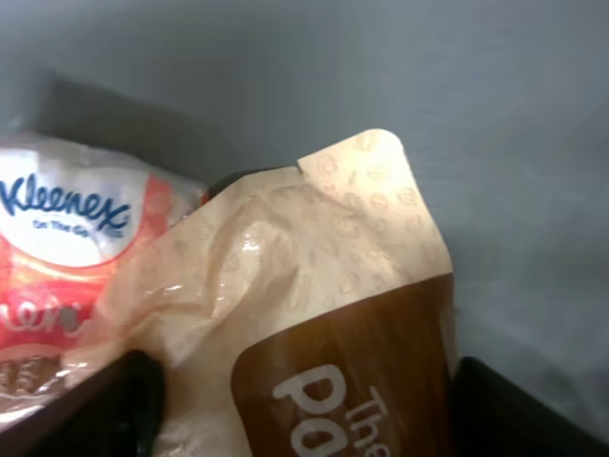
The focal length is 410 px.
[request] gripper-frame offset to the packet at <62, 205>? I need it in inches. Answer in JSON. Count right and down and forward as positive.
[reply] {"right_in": -2.0, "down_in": -1.5, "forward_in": 0.4}
